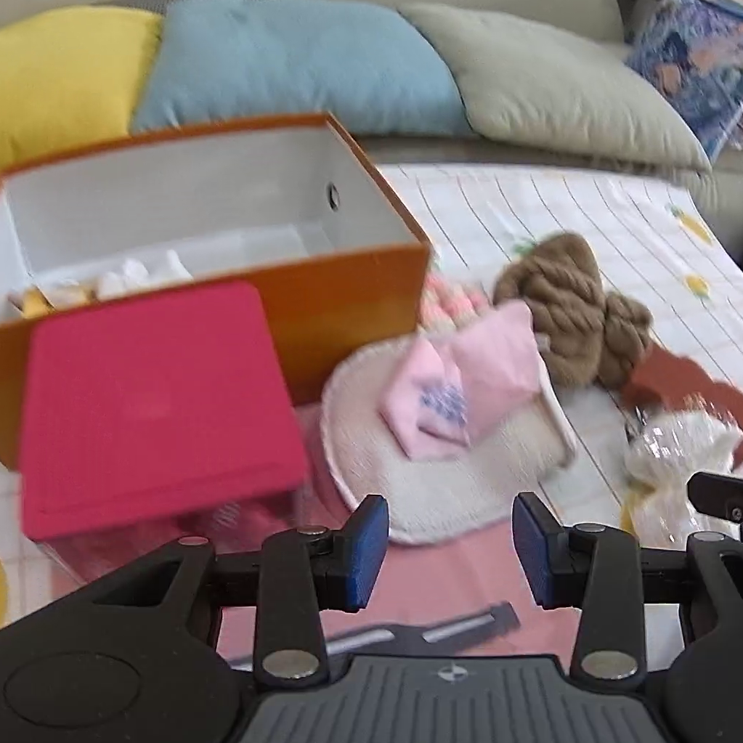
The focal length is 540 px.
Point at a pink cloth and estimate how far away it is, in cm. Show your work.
Location: (451, 392)
Endpoints: (446, 337), (483, 438)
Size in pixels = √((483 - 446)² + (438 - 337)²) = 108 px
Real size ≈ 6.9 cm
Distance = focal length × real size / size in pixels = 540 × 6.9 / 108 = 34.5 cm
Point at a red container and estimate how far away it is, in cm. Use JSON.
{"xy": [160, 428], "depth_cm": 18.6}
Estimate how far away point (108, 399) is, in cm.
18.7
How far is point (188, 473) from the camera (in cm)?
17.8
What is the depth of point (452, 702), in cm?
5.5
